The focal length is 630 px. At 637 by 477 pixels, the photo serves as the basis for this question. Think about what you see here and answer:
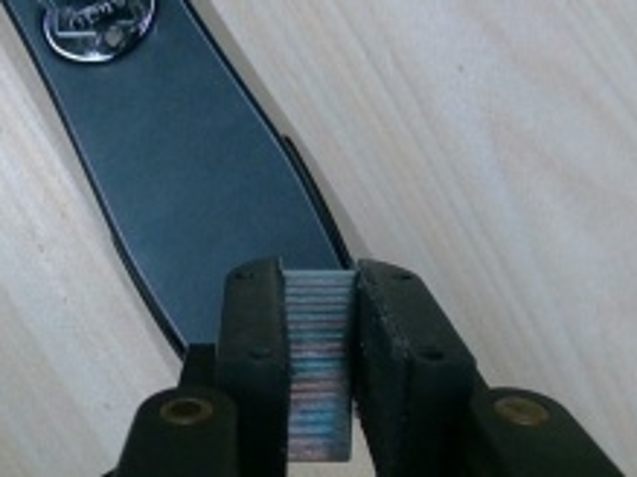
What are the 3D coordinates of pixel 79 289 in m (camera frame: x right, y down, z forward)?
(-0.064, 0.014, 0.164)

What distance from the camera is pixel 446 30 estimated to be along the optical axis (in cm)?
17.2

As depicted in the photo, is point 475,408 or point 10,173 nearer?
point 475,408

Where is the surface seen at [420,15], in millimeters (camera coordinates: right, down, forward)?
(26, -58, 172)

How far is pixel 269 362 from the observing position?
7.5 cm

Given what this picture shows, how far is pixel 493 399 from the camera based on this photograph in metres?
0.075

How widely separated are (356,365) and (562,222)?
0.094 meters

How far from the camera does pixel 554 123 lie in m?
0.174

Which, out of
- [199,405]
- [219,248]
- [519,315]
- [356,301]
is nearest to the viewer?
[199,405]

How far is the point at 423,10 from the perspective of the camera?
0.172 m

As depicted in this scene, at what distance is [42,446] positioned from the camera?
163 millimetres

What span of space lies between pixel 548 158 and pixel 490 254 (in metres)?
0.029

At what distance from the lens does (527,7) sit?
6.84 inches

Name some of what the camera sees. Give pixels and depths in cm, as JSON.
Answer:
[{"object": "stapler", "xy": [187, 143], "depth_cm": 15.2}]

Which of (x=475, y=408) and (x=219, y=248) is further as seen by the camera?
(x=219, y=248)

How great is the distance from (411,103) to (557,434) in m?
0.117

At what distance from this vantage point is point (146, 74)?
0.496 ft

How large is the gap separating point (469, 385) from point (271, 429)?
0.079ft
